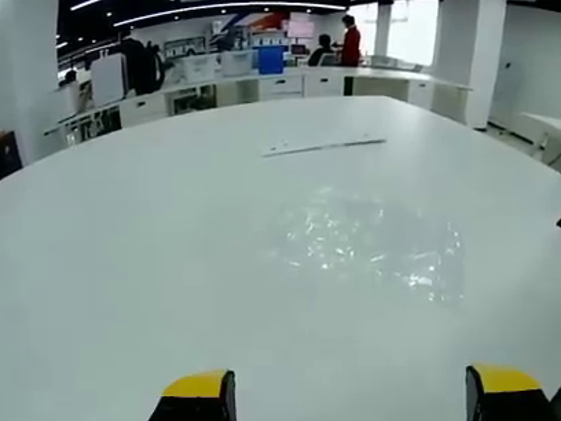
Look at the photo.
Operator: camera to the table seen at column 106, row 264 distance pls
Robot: 12.6 in.
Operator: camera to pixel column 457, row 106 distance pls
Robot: 125.6 in.
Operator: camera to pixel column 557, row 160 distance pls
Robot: 56.1 in.
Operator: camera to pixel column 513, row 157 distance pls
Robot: 23.1 in.
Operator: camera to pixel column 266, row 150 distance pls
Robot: 23.6 in.
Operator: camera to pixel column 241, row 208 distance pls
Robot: 15.9 in.
